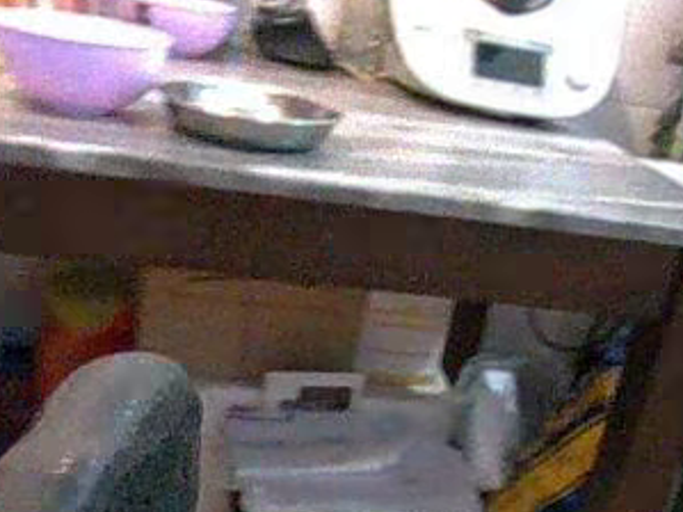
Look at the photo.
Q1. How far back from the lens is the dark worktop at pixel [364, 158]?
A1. About 79.9 cm

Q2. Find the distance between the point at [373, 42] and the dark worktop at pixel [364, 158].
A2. About 56.6 cm

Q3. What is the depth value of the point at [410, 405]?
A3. About 129.1 cm

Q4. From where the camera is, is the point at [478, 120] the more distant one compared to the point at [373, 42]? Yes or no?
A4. No

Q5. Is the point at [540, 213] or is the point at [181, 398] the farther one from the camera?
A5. The point at [540, 213]

